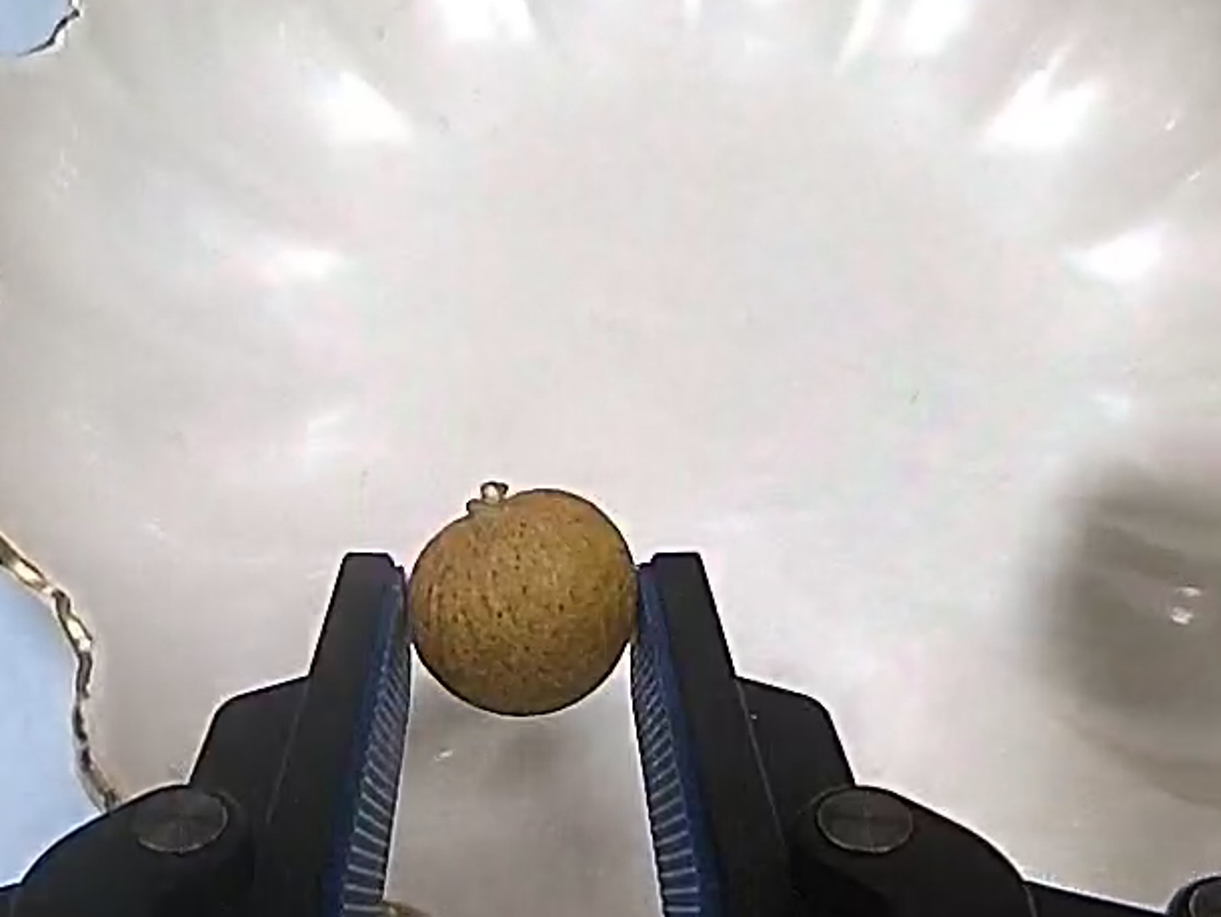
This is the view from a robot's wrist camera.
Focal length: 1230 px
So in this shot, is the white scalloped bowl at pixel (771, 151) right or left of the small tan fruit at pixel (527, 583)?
right
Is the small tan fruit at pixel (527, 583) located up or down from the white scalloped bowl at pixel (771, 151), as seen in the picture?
down
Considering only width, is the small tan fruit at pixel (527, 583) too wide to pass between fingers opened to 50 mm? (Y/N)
N
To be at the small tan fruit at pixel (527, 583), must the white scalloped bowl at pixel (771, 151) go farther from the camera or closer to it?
closer
